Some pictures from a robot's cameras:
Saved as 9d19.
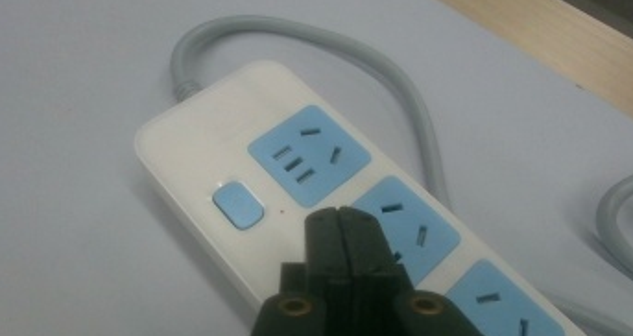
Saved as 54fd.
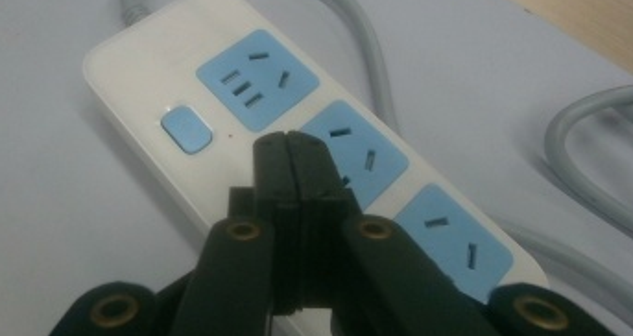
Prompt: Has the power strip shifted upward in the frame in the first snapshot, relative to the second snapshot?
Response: no

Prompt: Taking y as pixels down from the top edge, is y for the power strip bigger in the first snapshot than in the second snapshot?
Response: yes

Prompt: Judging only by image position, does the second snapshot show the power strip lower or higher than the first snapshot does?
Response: higher

